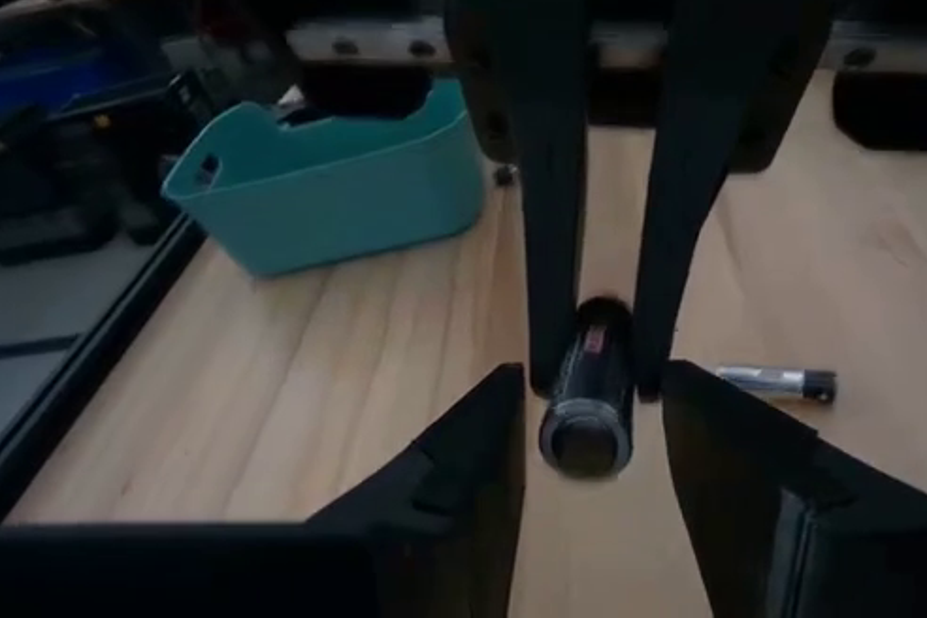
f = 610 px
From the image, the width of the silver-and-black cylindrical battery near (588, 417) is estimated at 1.3 cm.
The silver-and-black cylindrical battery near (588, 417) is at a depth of 9.0 cm.
